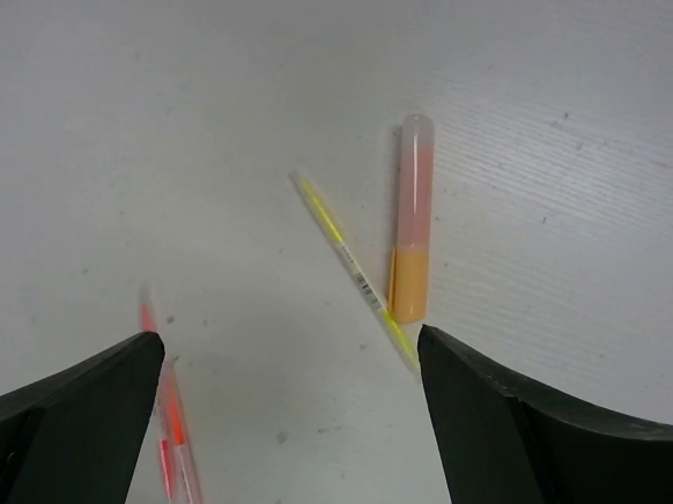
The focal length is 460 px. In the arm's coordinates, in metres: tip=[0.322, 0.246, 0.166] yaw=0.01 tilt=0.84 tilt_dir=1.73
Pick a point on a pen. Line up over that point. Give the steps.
Pen: pixel (322, 214)
Where the gripper would land: (335, 299)
Gap right in the picture ≈ -0.007 m
Gap up in the picture ≈ 0.053 m
Picture right, in the arm's axes = (cos(yaw), sin(yaw)) = (cos(0.01), sin(0.01)) = (1.000, 0.010)
Picture up, in the arm's axes = (-sin(yaw), cos(yaw)) = (-0.010, 1.000)
Move = gap right * picture right + gap up * picture up = -0.007 * (1.000, 0.010) + 0.053 * (-0.010, 1.000) = (-0.008, 0.053) m
Goal = tip + move = (0.322, 0.246) + (-0.008, 0.053) = (0.314, 0.299) m
Distance to move = sqrt((-0.008)^2 + 0.053^2) = 0.054 m
Lined up to begin with (within 0.02 m)? 0.054 >= 0.02, so no
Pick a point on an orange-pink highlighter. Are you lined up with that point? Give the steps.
Orange-pink highlighter: pixel (409, 262)
Where the gripper would land: (335, 299)
Gap right in the picture ≈ 0.045 m
Gap up in the picture ≈ 0.023 m
Picture right, in the arm's axes = (cos(yaw), sin(yaw)) = (cos(0.01), sin(0.01)) = (1.000, 0.010)
Picture up, in the arm's axes = (-sin(yaw), cos(yaw)) = (-0.010, 1.000)
Move = gap right * picture right + gap up * picture up = 0.045 * (1.000, 0.010) + 0.023 * (-0.010, 1.000) = (0.045, 0.023) m
Goal = tip + move = (0.322, 0.246) + (0.045, 0.023) = (0.367, 0.269) m
Distance to move = sqrt(0.045^2 + 0.023^2) = 0.051 m
Lined up (within 0.02 m)? 0.051 >= 0.02, so no
